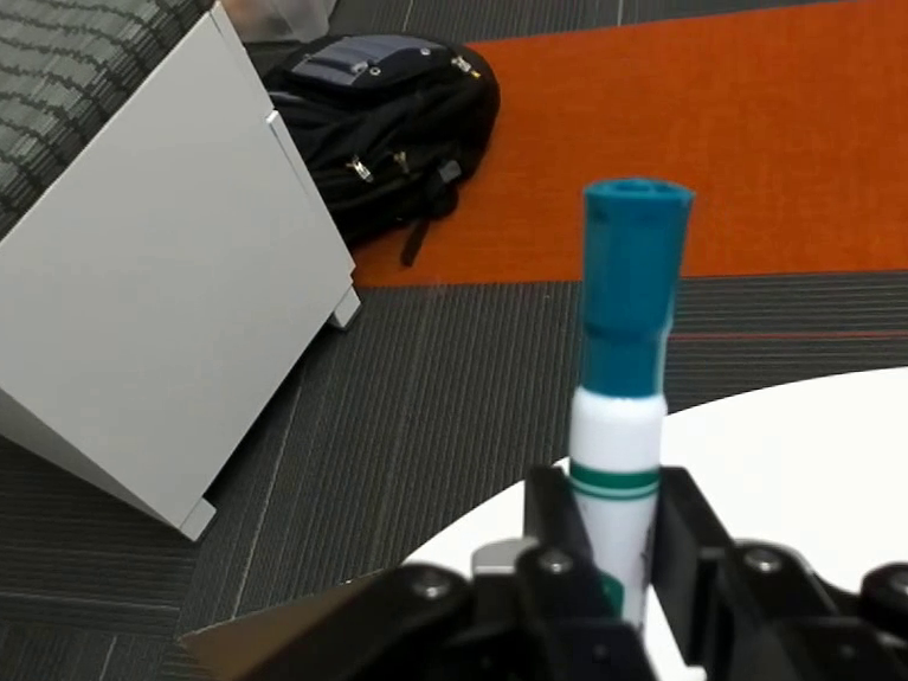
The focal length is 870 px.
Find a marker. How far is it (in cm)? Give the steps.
Pixel: (637, 209)
Edge pixels: (574, 395), (667, 406)
Apparent size = √((667 − 574)² + (406 − 395)²) = 94 px
Actual size ≈ 1.6 cm
Distance from the camera = focal length × actual size / apparent size = 870 × 1.6 / 94 = 14.8 cm
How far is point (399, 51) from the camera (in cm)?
133.2
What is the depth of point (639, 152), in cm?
134.4
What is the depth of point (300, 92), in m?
1.330
